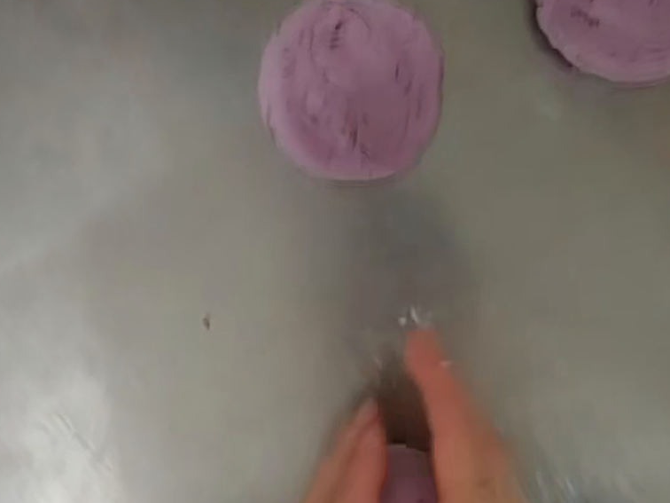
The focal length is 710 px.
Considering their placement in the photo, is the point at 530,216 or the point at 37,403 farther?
the point at 530,216

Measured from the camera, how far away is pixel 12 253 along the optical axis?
0.310 m

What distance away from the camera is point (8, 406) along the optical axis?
312mm

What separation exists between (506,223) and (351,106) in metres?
0.116

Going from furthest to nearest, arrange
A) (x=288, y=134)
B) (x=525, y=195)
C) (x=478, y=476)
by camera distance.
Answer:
(x=525, y=195), (x=288, y=134), (x=478, y=476)

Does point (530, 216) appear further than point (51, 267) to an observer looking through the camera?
Yes

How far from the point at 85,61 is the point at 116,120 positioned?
0.091 ft

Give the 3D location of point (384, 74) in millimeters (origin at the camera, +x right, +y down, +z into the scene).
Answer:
(20, -73, 293)

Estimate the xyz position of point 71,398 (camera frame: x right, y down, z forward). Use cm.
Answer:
(-11.8, 6.6, 31.4)

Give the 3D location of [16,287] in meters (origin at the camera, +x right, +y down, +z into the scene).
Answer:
(-0.141, 0.016, 0.312)

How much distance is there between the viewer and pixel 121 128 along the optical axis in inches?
12.18

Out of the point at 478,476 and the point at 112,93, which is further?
the point at 112,93

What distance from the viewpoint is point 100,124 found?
307mm

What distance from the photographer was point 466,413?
24.6 centimetres

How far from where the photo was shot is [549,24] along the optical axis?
0.288 m

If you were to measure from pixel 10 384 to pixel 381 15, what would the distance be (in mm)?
226

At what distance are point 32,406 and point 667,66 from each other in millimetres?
303

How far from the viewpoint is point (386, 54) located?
0.292 meters

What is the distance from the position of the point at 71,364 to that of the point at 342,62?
0.177 meters

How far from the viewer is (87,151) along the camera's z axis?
30.8 cm

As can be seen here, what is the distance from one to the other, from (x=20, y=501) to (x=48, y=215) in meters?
0.128

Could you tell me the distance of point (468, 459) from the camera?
0.793ft

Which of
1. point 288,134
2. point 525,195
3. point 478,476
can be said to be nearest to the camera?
point 478,476
